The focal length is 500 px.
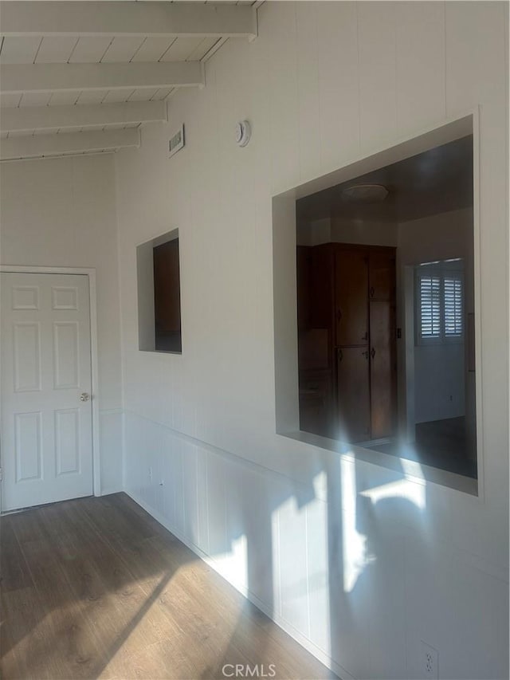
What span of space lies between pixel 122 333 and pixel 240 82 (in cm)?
276

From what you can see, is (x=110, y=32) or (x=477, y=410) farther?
(x=110, y=32)

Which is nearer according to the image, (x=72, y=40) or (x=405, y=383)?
(x=72, y=40)

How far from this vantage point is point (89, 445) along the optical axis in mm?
4742

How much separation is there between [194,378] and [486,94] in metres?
2.43

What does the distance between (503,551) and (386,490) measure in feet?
1.62

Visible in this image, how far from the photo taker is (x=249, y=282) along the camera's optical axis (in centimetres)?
277

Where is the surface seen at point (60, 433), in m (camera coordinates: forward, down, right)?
(4.59, 0.86, -1.80)

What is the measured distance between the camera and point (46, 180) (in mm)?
4488

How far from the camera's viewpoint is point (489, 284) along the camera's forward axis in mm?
1529

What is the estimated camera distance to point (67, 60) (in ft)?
9.52

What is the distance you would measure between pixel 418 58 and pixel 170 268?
2.87 metres

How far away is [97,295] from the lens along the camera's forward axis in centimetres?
477

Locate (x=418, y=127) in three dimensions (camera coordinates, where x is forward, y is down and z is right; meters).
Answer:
(1.74, -0.74, 0.57)

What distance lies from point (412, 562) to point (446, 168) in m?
2.79

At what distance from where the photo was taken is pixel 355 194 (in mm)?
4027

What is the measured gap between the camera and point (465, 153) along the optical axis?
3.22m

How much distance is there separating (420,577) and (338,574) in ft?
1.60

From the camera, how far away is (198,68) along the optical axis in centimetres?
317

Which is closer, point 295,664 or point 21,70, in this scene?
point 295,664

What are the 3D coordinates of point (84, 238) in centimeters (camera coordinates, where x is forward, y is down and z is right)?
(469, -95, -160)

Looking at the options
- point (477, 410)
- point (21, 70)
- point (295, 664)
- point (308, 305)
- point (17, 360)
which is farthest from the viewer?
point (308, 305)

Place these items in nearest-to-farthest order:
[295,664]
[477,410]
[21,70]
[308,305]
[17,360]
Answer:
1. [477,410]
2. [295,664]
3. [21,70]
4. [17,360]
5. [308,305]
